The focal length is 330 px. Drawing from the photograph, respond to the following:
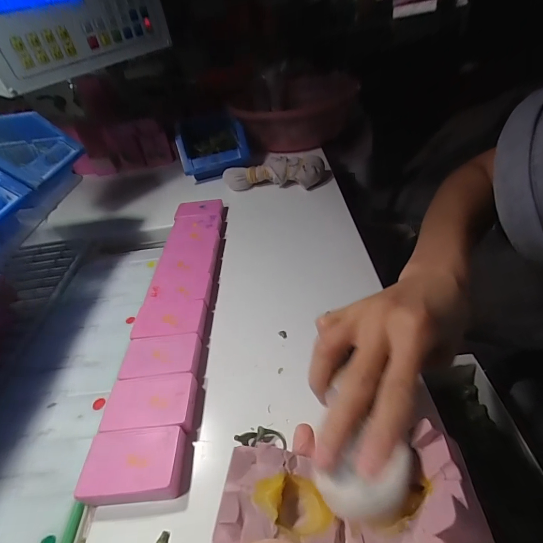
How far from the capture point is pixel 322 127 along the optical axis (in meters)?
0.602

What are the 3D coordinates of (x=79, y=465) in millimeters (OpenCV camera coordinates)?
(-145, 146, 248)

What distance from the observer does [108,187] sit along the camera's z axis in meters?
0.637

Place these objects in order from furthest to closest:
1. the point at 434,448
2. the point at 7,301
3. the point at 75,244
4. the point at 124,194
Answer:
the point at 124,194 → the point at 75,244 → the point at 7,301 → the point at 434,448

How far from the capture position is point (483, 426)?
0.981ft

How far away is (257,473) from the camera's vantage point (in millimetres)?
178

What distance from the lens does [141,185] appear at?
652mm

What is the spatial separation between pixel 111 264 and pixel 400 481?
41.8cm

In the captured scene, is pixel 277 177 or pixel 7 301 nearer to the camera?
pixel 7 301

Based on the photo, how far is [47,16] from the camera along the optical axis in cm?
39.5

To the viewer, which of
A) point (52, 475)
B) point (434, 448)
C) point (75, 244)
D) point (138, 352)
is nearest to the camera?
point (434, 448)

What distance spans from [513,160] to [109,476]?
369 millimetres

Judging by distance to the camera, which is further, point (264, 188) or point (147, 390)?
point (264, 188)

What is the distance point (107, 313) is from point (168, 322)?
0.289ft

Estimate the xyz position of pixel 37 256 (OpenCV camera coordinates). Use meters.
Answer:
(-0.351, -0.023, 0.495)

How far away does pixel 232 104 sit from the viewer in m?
0.767

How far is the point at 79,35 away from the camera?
422 millimetres

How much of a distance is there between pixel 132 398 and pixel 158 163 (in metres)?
0.569

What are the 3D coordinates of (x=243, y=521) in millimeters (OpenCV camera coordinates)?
(-14, 122, 160)

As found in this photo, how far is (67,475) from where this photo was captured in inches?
9.59

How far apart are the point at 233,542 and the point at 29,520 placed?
6.58 inches

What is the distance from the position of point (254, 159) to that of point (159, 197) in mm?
189

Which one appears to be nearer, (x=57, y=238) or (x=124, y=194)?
(x=57, y=238)
